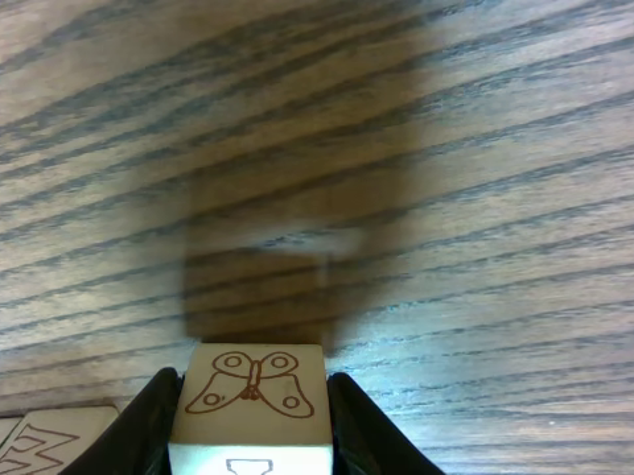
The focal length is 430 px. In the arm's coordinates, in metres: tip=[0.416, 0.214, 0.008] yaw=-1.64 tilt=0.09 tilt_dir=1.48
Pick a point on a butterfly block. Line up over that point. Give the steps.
Butterfly block: pixel (251, 429)
Going straight down, the gripper lands at: (266, 392)
Error right in the picture ≈ -0.001 m
Error up in the picture ≈ 0.006 m (measured in the arm's xy plane; from this camera angle, the point appears below the landing spot)
Picture right, in the arm's axes = (cos(yaw), sin(yaw)) = (cos(-1.64), sin(-1.64)) = (-0.069, -0.998)
Picture up, in the arm's axes = (-sin(yaw), cos(yaw)) = (0.998, -0.069)
Move = error right × picture right + error up × picture up = -0.001 × (-0.069, -0.998) + 0.006 × (0.998, -0.069) = (0.006, 0.001) m
Target = tip + move = (0.416, 0.214) + (0.006, 0.001) = (0.422, 0.215) m
Length of the move = √(0.006² + 0.001²) = 0.006 m
Lined up before moving (within 0.02 m)? 0.006 < 0.02, so yes
